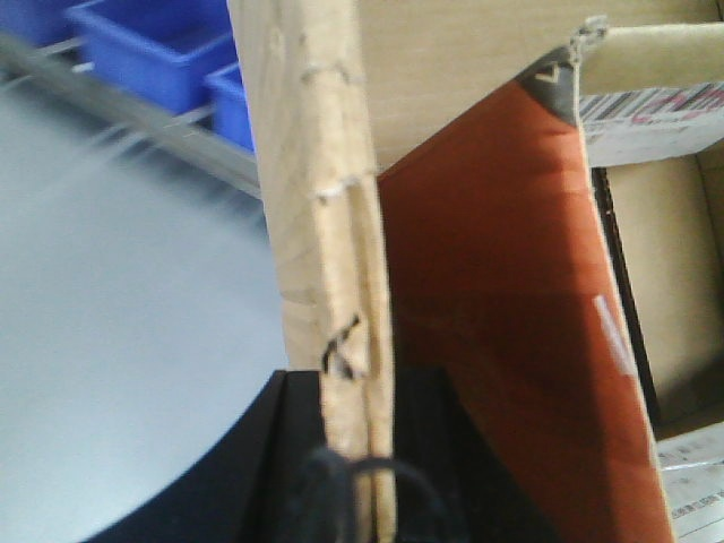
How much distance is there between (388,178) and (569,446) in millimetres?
100

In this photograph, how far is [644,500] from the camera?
0.110 meters

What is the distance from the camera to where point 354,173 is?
3.05 inches

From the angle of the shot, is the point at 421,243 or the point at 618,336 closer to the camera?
the point at 618,336

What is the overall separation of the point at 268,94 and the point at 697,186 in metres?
0.243

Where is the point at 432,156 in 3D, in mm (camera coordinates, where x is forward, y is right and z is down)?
(156, 23, -25)

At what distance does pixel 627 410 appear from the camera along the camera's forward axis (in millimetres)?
110

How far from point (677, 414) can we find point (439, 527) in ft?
0.788

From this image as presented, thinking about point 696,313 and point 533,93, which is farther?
point 696,313

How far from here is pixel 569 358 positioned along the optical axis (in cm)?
12.2

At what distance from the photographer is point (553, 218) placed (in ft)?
0.367

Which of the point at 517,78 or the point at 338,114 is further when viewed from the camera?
the point at 517,78

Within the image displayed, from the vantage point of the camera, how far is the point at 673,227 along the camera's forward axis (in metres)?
0.274

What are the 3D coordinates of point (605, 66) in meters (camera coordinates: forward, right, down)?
(0.125, 0.057, -0.040)

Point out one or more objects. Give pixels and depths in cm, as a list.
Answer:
- printed label [652, 113]: 17.2 cm

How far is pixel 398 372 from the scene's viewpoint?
95 mm

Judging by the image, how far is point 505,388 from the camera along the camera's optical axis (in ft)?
0.523

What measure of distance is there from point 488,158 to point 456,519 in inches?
3.24
